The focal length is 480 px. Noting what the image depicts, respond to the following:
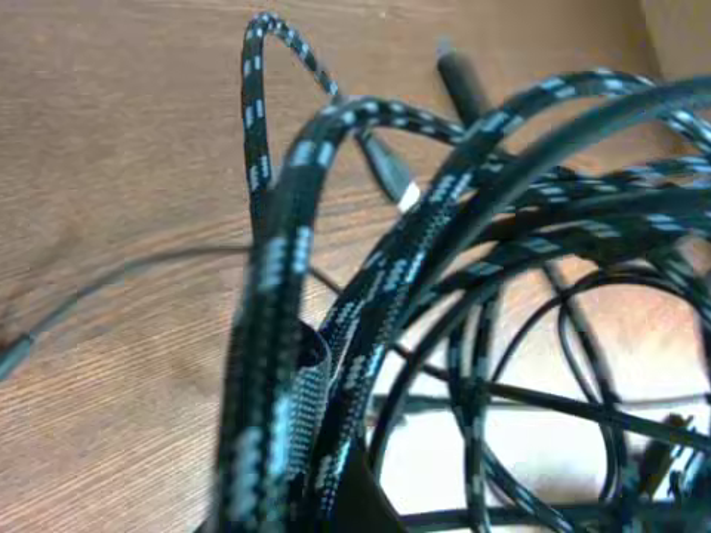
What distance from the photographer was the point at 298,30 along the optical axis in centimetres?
33.7

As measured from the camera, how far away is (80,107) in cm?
23.2

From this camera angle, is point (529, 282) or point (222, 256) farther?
point (529, 282)

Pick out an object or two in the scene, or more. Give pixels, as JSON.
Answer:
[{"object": "thin plain black cable", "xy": [119, 271]}, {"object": "black-and-white speckled cable", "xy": [270, 267]}]

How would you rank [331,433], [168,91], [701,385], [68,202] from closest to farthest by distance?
[331,433] → [68,202] → [168,91] → [701,385]

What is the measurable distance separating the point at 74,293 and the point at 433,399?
247 mm

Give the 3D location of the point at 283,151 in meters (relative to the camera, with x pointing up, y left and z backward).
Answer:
(0.074, 0.047, -0.309)

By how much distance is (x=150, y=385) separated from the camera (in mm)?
229

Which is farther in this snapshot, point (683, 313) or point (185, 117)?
point (683, 313)

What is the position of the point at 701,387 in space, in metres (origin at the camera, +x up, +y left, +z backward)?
(-0.162, -0.461, -0.678)

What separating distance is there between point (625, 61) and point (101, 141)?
0.765 meters

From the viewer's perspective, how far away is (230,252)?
271 mm

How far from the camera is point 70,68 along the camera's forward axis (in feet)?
0.761

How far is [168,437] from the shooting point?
9.08 inches

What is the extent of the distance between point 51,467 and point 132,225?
11.7cm

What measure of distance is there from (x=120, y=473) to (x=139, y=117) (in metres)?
0.181

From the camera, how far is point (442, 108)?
1.397 ft

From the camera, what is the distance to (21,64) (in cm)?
21.8
